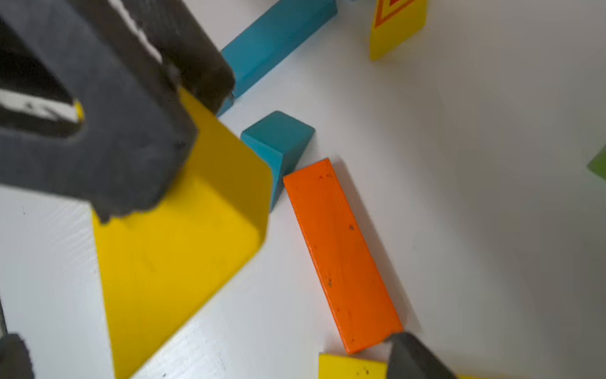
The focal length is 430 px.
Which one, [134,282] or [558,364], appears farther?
[558,364]

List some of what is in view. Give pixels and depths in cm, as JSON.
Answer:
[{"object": "patterned yellow triangle", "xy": [396, 8], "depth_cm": 26.1}, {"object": "teal bar", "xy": [278, 35], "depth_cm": 28.3}, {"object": "orange bar", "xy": [340, 251], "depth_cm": 24.4}]

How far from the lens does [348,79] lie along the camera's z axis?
0.925ft

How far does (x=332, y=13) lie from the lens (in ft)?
0.96

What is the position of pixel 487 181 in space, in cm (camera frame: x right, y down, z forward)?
(9.1, -0.7, 25.6)

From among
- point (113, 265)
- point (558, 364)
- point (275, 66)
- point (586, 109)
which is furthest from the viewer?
point (275, 66)

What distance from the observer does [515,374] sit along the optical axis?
235 millimetres

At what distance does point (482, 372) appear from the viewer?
0.773 feet

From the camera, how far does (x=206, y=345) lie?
9.84 inches

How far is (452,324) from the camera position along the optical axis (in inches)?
9.51

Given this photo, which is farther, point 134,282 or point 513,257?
point 513,257

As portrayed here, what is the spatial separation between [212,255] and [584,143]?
9.40 inches

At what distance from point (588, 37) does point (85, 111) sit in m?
0.29

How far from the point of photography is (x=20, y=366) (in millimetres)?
90

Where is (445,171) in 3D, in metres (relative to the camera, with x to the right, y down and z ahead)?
(0.073, -0.012, 0.260)

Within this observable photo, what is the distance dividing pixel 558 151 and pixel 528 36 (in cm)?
6.5

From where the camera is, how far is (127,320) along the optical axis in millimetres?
82

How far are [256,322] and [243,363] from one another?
21 millimetres
